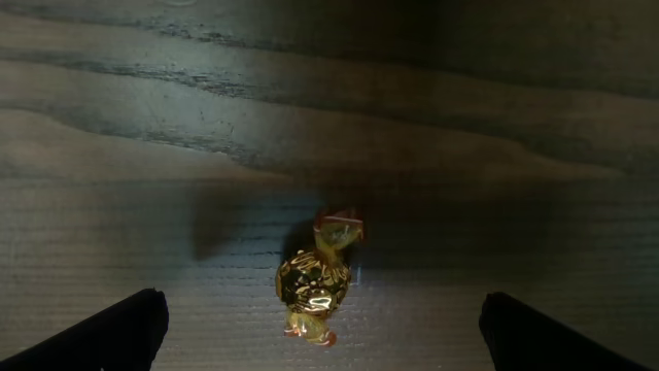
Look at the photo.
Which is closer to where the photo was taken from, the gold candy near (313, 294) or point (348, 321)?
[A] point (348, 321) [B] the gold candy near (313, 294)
B

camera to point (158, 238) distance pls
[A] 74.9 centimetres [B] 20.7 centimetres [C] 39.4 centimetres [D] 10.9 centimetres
D

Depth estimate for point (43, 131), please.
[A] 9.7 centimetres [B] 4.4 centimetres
A

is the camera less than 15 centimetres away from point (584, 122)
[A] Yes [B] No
A

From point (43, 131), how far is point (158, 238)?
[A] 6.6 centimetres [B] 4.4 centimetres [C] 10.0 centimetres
B

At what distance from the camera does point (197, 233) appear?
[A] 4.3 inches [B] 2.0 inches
A

